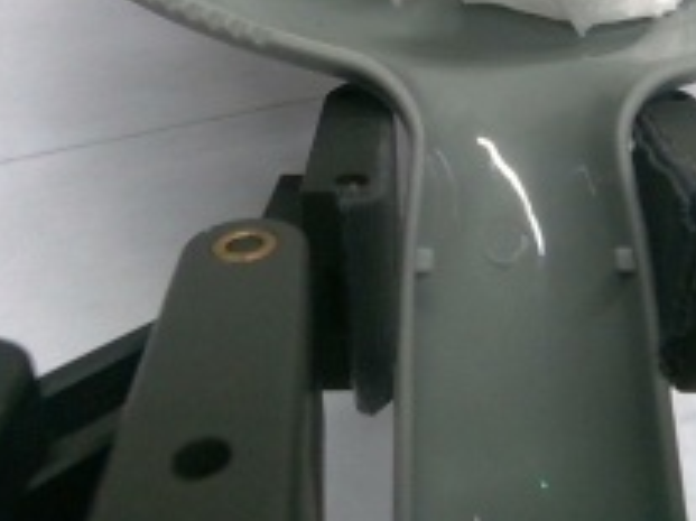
Query: Give the depth of the pan at (536, 28) relative to the camera.
[1] 7.8 centimeters
[2] 16.0 centimeters
[3] 11.2 centimeters
Result: [3] 11.2 centimeters
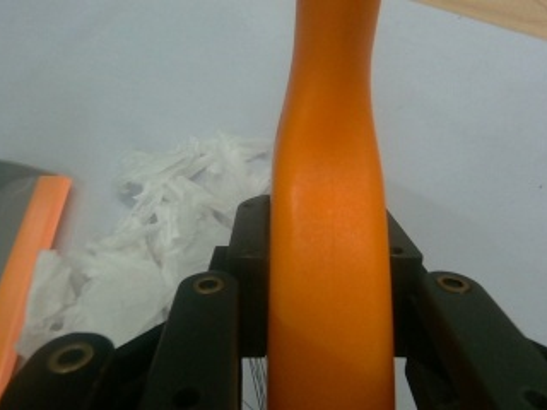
Query: Give the depth of the handle at (329, 212) relative to the camera.
[1] 7.6 centimeters
[2] 5.0 centimeters
Result: [1] 7.6 centimeters
